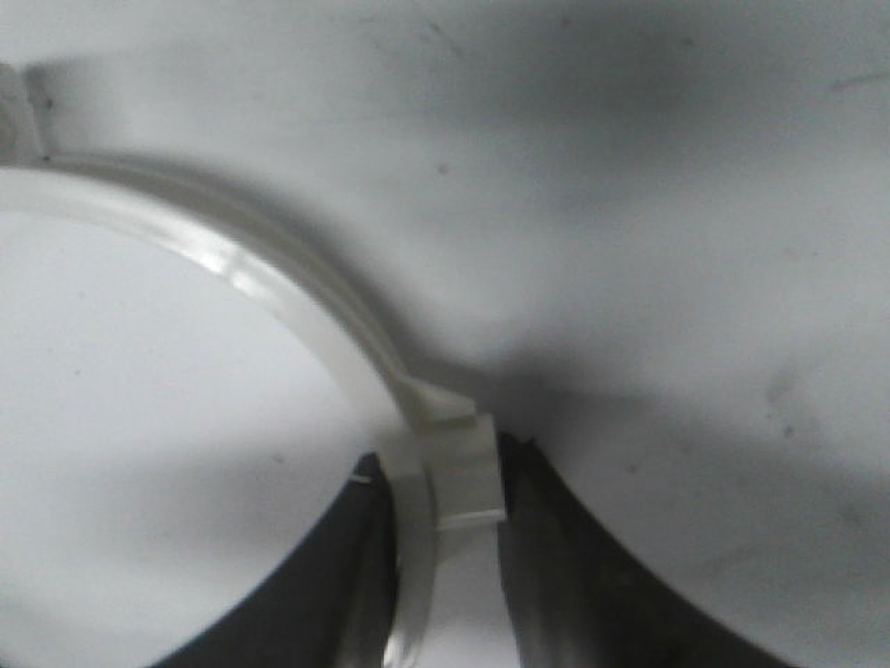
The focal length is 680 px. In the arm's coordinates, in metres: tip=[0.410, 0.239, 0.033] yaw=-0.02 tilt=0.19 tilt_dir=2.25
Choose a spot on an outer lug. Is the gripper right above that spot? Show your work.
Outer lug: pixel (459, 466)
Going straight down, the gripper lands at: (458, 506)
Offset right in the picture ≈ 0.001 m
Offset up in the picture ≈ 0.008 m
Picture right, in the arm's axes = (cos(yaw), sin(yaw)) = (cos(-0.02), sin(-0.02)) = (1.000, -0.020)
Picture up, in the arm's axes = (-sin(yaw), cos(yaw)) = (0.020, 1.000)
Move = offset right × picture right + offset up × picture up = 0.001 × (1.000, -0.020) + 0.008 × (0.020, 1.000) = (0.001, 0.008) m
New position = tip + move = (0.410, 0.239) + (0.001, 0.008) = (0.411, 0.247) m
Distance to move = √(0.001² + 0.008²) = 0.008 m
Lined up (within 0.02 m)? 0.008 < 0.02, so yes
